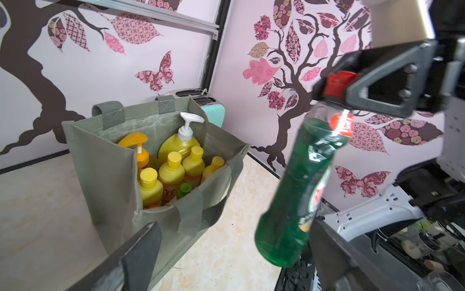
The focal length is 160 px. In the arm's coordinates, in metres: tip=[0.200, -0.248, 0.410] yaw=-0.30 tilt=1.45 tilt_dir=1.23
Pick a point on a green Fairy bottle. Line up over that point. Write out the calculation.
Green Fairy bottle: pixel (294, 201)
Where the gripper would land: below the picture
Error right in the picture ~ 0.067 m
Error up in the picture ~ 0.047 m
Picture right, in the arm's axes = (cos(yaw), sin(yaw)) = (cos(-0.30), sin(-0.30)) = (0.955, -0.296)
Picture up, in the arm's axes = (-sin(yaw), cos(yaw)) = (0.296, 0.955)
Move = error right * picture right + error up * picture up = 0.067 * (0.955, -0.296) + 0.047 * (0.296, 0.955) = (0.078, 0.025) m
Goal = tip + move = (0.200, -0.248) + (0.078, 0.025) = (0.278, -0.223) m
Length of the move = sqrt(0.078**2 + 0.025**2) = 0.082 m
Lined up already (within 0.02 m)? 0.082 >= 0.02, so no
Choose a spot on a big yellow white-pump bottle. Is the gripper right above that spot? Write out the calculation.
Big yellow white-pump bottle: pixel (181, 144)
Where the gripper would land: below the picture
Error right in the picture ~ -0.083 m
Error up in the picture ~ 0.279 m
Picture right, in the arm's axes = (cos(yaw), sin(yaw)) = (cos(-0.30), sin(-0.30)) = (0.955, -0.296)
Picture up, in the arm's axes = (-sin(yaw), cos(yaw)) = (0.296, 0.955)
Move = error right * picture right + error up * picture up = -0.083 * (0.955, -0.296) + 0.279 * (0.296, 0.955) = (0.003, 0.291) m
Goal = tip + move = (0.200, -0.248) + (0.003, 0.291) = (0.203, 0.043) m
Length of the move = sqrt(0.003**2 + 0.291**2) = 0.291 m
Lined up (within 0.02 m)? 0.291 >= 0.02, so no
